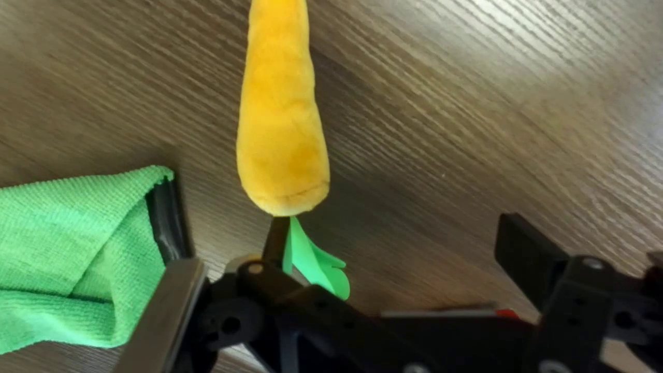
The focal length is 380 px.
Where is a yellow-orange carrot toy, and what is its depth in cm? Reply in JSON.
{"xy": [282, 140], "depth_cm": 15.4}
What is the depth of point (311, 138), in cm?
15.8
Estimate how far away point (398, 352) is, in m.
0.07
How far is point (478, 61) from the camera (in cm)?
18.0
